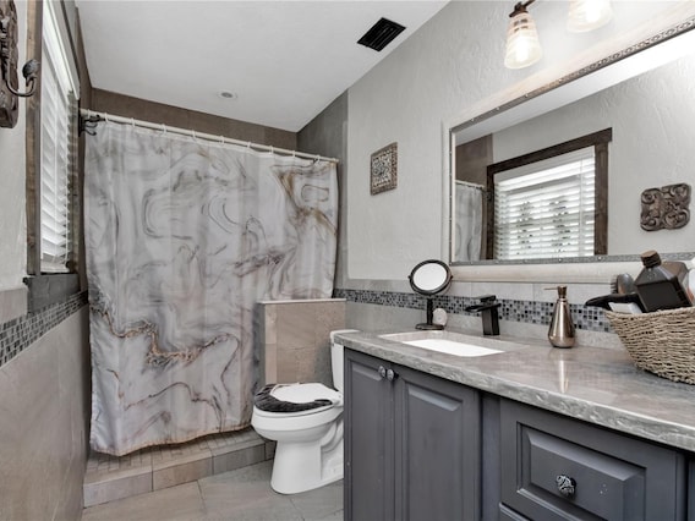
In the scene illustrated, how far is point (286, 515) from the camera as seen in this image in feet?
6.07

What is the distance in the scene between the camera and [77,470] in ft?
5.75

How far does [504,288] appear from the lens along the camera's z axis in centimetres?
153

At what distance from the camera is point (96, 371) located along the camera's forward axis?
2091 mm

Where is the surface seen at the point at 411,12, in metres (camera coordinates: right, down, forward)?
(0.32, -1.24, 1.91)

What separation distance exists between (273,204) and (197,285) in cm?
71

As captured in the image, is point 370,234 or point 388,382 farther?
point 370,234

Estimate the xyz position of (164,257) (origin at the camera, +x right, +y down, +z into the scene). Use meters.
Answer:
(-1.05, -0.02, 2.26)

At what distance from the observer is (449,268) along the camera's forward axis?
1.79 meters

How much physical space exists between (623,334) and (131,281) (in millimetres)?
2237

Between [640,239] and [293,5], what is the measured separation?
180cm

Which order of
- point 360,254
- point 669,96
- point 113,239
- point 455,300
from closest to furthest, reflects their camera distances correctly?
point 669,96
point 455,300
point 113,239
point 360,254

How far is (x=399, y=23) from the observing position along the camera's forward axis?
1.99 metres

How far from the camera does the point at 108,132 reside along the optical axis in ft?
7.01

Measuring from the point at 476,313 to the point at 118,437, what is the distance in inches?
78.2

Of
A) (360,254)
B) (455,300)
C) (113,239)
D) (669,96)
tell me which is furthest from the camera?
(360,254)

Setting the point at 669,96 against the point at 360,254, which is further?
the point at 360,254

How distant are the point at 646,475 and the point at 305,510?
67.0 inches

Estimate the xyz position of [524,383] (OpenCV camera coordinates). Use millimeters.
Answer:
(373, 259, 794)

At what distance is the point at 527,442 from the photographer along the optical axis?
79 cm

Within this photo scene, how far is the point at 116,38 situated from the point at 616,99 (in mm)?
2413

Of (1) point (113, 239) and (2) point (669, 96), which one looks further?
(1) point (113, 239)

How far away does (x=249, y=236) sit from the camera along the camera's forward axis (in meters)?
2.52
